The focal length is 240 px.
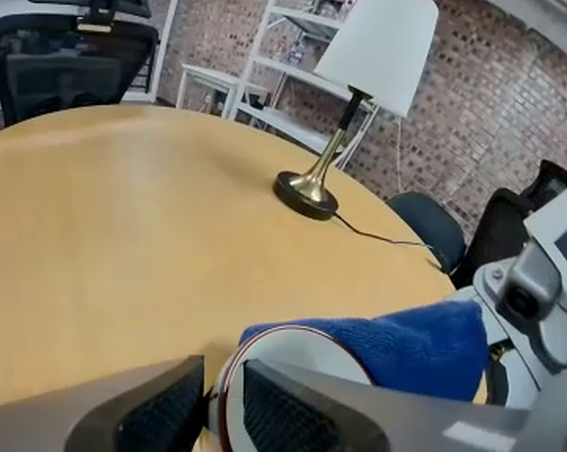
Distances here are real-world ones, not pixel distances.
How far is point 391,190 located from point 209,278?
2233mm

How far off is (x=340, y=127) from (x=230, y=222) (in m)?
0.246

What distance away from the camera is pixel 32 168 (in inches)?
8.14

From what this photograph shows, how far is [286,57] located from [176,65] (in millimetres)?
2121

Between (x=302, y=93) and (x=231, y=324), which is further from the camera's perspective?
(x=302, y=93)

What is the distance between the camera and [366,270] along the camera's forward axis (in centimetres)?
37.1

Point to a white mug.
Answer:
[300, 352]

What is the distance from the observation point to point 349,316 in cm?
27.1

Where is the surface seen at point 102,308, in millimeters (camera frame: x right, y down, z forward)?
(-138, 64, 142)

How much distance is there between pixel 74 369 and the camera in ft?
0.329

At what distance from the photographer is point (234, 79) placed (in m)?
2.127

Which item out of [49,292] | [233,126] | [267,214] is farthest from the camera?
[233,126]

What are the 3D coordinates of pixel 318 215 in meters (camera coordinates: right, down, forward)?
(0.060, -0.018, 0.420)

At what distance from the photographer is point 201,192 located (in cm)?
33.4

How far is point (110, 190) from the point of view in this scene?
248 mm

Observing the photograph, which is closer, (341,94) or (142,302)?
(142,302)

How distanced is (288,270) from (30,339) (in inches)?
10.30

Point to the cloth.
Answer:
(393, 342)

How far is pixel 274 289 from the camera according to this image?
0.248 meters
